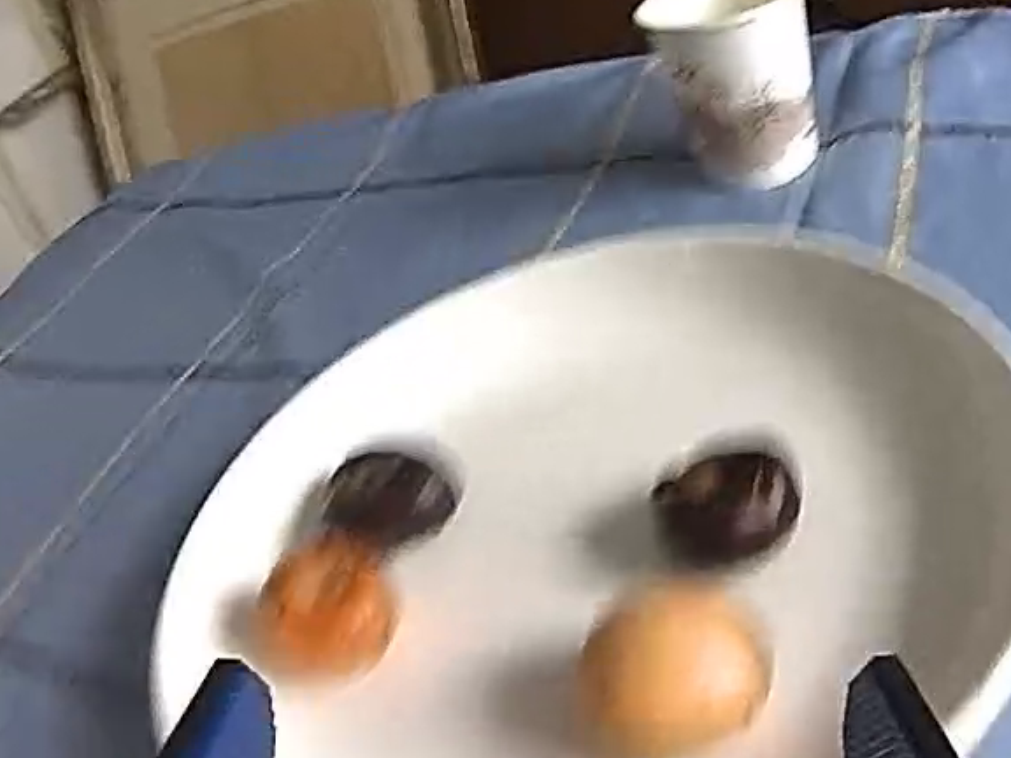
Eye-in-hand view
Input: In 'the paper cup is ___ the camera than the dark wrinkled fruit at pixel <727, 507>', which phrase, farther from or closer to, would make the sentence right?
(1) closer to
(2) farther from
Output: (2)
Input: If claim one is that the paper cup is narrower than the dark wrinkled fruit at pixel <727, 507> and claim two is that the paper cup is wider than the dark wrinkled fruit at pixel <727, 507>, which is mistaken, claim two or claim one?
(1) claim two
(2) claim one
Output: (2)
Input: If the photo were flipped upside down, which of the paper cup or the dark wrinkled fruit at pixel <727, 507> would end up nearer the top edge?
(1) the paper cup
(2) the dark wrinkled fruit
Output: (2)
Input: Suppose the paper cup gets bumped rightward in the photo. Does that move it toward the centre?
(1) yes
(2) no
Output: (2)
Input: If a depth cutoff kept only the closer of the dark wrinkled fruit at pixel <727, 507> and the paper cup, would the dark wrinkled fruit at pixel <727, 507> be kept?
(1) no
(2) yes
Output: (2)
